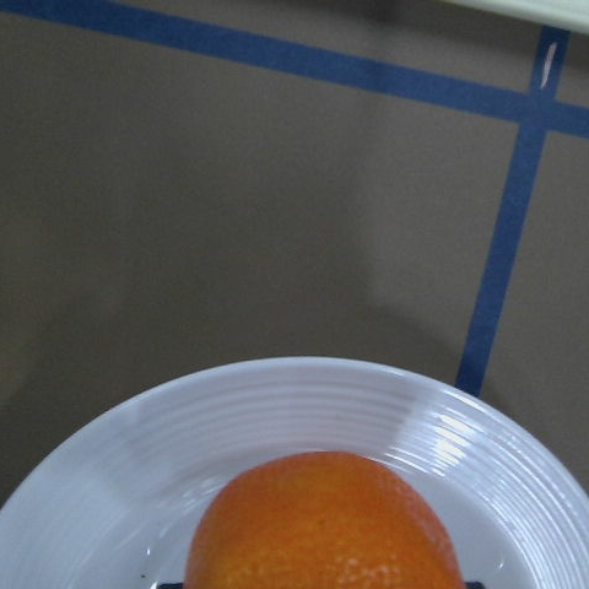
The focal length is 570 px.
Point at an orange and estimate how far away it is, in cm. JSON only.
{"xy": [314, 520], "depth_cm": 12.9}
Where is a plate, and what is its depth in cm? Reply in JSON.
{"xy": [107, 514], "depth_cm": 17.0}
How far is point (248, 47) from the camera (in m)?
0.182
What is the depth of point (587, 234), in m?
0.196
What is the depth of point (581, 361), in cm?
20.3
